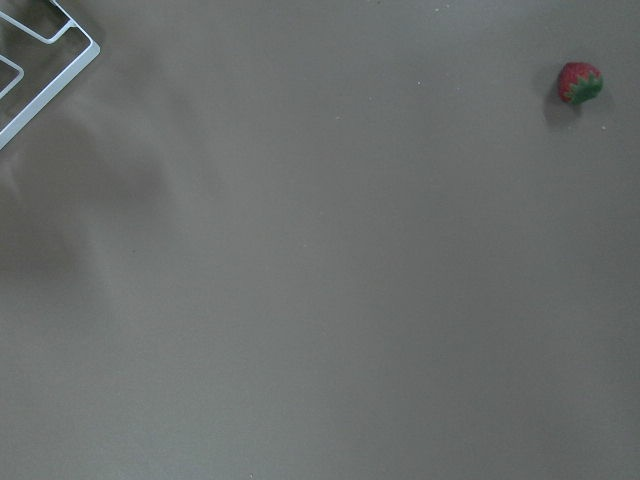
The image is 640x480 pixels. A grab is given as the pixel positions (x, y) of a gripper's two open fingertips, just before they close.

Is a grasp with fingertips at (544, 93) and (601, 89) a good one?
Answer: Yes

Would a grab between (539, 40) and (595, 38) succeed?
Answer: No

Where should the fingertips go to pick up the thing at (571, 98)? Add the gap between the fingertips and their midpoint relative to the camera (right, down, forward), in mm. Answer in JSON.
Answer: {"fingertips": [[536, 85], [608, 85]], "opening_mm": 60, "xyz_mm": [209, -130, 384]}

